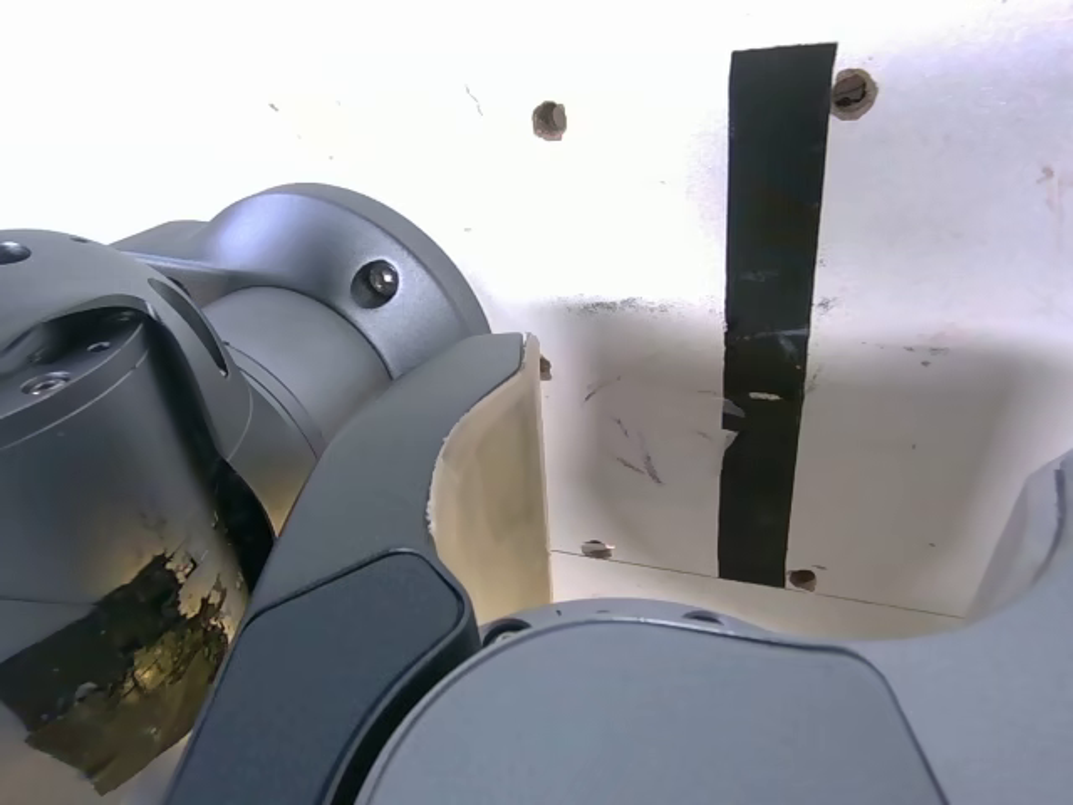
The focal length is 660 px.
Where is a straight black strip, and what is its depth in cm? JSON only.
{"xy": [780, 84], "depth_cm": 13.6}
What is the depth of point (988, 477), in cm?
16.4
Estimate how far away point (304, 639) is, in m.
0.067
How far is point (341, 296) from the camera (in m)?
0.177
